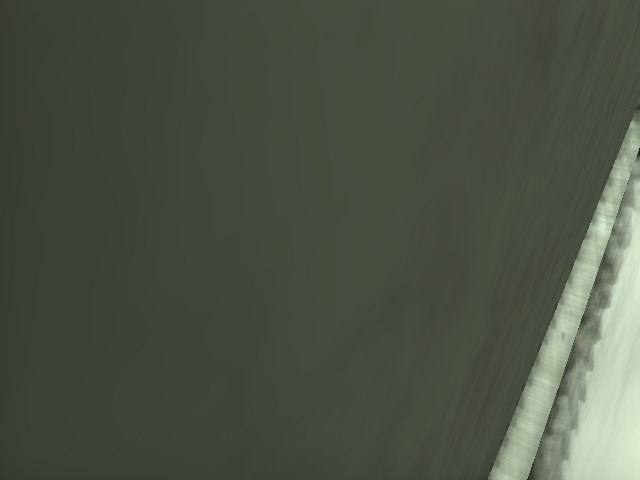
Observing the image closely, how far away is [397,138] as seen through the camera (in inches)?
6.38

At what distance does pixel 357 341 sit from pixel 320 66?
0.369ft

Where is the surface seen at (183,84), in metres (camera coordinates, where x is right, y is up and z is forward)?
(-0.024, 0.027, 0.082)

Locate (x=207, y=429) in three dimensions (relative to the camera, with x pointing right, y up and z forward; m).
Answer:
(-0.029, -0.049, 0.119)

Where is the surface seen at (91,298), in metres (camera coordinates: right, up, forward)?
(-0.039, -0.010, 0.079)

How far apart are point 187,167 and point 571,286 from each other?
2.280 metres

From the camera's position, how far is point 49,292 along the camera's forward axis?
73 mm

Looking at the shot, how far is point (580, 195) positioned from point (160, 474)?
1176mm

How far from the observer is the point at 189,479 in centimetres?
11.9

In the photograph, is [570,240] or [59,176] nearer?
[59,176]

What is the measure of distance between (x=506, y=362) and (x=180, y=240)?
0.788 metres

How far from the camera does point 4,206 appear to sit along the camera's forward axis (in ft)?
0.209

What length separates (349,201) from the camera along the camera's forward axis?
14.7 centimetres

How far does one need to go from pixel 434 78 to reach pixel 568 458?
36.5cm

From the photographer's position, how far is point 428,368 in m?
0.308

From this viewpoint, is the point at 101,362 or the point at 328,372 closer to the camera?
the point at 101,362

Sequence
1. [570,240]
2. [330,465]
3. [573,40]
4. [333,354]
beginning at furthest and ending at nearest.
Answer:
[570,240] > [573,40] > [330,465] > [333,354]

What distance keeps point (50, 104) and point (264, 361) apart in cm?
8.9

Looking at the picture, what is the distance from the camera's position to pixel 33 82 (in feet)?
0.204

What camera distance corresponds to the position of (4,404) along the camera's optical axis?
7.2cm

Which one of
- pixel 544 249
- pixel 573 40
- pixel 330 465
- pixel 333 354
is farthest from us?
pixel 544 249

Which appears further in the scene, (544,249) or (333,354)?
(544,249)

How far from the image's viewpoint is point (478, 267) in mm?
346
